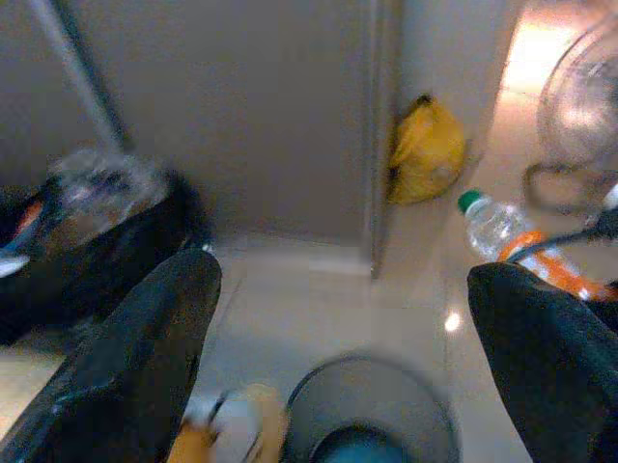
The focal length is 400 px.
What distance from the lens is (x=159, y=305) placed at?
71 mm

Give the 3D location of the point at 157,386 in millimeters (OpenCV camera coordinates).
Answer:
(-26, 26, 66)

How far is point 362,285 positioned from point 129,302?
84.8 centimetres

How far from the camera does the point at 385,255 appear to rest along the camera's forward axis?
37.45 inches

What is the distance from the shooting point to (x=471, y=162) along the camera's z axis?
1108mm

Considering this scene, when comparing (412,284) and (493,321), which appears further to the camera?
(412,284)

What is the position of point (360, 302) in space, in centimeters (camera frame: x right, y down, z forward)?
(10.6, 15.8, 87.4)

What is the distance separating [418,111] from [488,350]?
2.842 ft

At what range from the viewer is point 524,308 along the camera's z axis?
0.08 m

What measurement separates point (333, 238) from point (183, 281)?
0.85 metres

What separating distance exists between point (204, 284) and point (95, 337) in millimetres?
27

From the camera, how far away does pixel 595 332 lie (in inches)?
2.57

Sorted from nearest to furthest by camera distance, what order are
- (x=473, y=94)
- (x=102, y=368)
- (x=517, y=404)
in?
(x=102, y=368) < (x=517, y=404) < (x=473, y=94)

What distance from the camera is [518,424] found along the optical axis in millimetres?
81

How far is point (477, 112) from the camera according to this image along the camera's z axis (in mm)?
888

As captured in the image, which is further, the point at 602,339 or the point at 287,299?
the point at 287,299

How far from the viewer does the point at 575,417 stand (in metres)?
0.06

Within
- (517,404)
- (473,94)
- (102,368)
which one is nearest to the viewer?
(102,368)

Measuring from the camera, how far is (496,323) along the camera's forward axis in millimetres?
86

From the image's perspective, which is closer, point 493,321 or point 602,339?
point 602,339

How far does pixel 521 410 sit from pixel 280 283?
2.828 ft

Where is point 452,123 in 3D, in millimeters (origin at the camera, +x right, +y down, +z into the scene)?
(325, -253, 911)
